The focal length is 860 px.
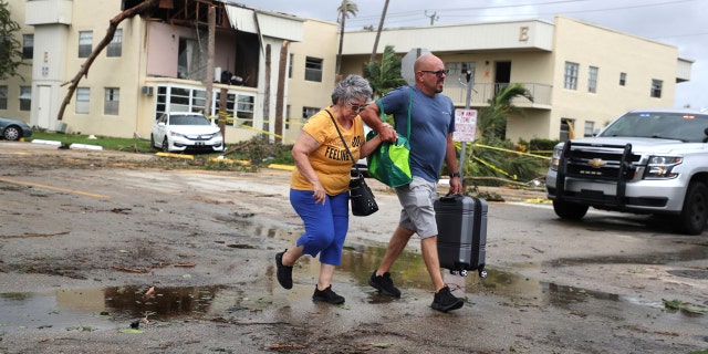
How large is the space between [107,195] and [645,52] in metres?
40.4

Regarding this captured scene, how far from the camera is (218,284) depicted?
7.11m

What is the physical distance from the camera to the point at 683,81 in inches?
2162

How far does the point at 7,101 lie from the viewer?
163 ft

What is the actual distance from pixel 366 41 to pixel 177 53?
40.6 feet

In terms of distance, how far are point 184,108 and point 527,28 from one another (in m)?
16.9

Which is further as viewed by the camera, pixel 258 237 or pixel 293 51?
pixel 293 51

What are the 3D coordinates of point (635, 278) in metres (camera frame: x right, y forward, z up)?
(2.99, 9.09, -1.07)

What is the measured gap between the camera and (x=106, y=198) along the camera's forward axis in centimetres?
1259

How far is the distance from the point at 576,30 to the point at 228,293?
39.6 meters

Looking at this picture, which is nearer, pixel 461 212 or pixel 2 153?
pixel 461 212

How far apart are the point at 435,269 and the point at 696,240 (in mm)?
7703

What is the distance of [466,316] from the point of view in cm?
645

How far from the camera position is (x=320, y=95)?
166 feet

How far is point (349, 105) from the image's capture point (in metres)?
6.47

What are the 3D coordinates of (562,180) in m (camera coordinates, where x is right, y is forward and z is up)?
(3.28, 13.46, -0.06)

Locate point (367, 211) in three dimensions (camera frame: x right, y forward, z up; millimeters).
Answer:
(106, 6562, -267)

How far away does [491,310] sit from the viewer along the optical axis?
6805 millimetres

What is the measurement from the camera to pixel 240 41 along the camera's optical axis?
146 ft

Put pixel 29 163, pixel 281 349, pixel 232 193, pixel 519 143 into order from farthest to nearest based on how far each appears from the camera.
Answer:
pixel 519 143, pixel 29 163, pixel 232 193, pixel 281 349

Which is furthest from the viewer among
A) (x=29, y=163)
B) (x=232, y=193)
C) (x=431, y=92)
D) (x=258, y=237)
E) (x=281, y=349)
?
(x=29, y=163)

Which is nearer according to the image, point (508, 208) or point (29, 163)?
point (508, 208)

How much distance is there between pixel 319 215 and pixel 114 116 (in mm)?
37035
